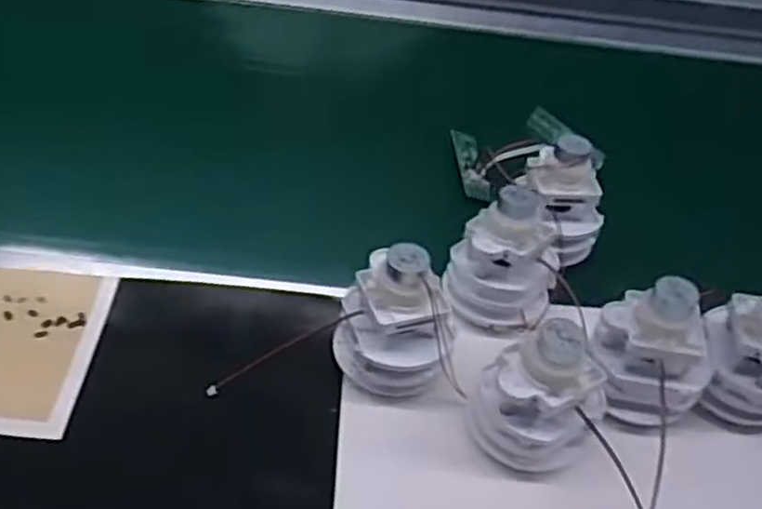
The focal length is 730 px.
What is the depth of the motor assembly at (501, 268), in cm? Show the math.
Opposite edges: (504, 187), (504, 335)
Actual size ≈ 9.4 cm
Size in pixels = 335 - 187 = 148 px
Distance from the camera = focal length * actual size / size in pixels = 730 * 9.4 / 148 = 46.4 cm
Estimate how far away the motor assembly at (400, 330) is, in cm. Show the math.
Opposite edges: (393, 244), (392, 400)
Actual size ≈ 9.0 cm
Size in pixels = sqrt((393 - 392)^2 + (400 - 244)^2) = 156 px
Distance from the camera = focal length * actual size / size in pixels = 730 * 9.0 / 156 = 42.1 cm
